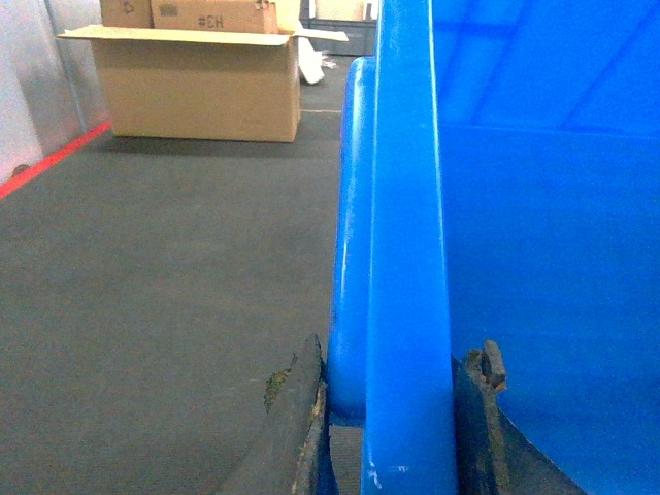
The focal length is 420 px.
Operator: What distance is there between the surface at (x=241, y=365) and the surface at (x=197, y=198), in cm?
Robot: 44.5cm
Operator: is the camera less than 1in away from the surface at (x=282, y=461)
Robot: nope
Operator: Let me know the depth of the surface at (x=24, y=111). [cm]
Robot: 90.8cm
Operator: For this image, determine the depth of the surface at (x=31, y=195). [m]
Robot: 0.763m
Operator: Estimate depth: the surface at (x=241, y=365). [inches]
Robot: 17.0in
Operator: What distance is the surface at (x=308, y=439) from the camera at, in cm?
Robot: 6.9cm
